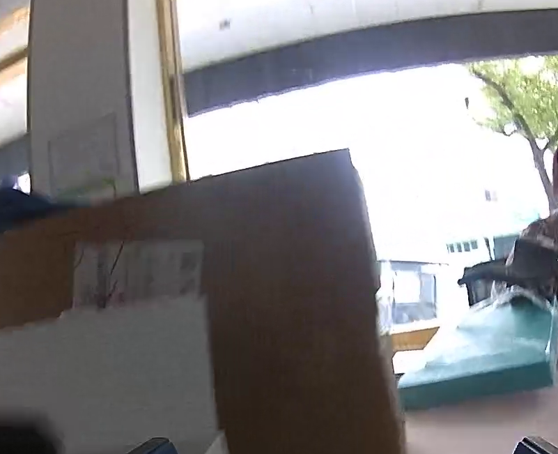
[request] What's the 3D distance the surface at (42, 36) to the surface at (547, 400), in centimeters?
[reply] 222.9 centimeters
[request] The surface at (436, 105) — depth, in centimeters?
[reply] 366.0 centimeters
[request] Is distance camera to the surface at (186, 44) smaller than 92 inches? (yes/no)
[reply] no
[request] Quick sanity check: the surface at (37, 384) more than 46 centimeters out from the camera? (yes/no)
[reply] no
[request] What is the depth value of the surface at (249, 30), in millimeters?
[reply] 3568 millimeters
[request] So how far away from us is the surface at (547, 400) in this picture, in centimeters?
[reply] 52.6 centimeters
